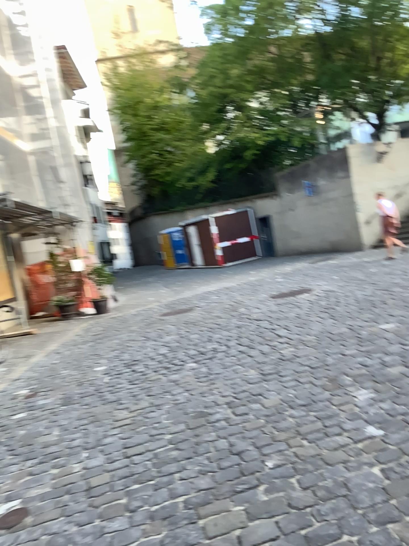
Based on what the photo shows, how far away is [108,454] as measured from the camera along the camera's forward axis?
9.88 ft

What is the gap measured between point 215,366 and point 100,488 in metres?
1.94

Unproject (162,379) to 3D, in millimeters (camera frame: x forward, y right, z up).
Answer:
(4332, -398, -1077)

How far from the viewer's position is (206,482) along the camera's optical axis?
7.91 ft

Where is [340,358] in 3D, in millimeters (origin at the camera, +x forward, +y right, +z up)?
(3830, 1163, -772)

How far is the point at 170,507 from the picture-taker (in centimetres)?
226

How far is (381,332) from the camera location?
4242mm

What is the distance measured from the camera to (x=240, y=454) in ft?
8.57

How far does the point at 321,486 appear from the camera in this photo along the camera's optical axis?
2.15 meters

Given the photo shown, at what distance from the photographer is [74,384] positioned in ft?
15.9

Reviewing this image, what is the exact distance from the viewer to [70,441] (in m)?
3.36

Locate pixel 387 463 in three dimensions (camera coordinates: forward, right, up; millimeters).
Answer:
(2211, 900, -956)

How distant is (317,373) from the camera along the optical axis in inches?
142

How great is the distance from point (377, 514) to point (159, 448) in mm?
1468

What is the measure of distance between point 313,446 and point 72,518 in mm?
1351
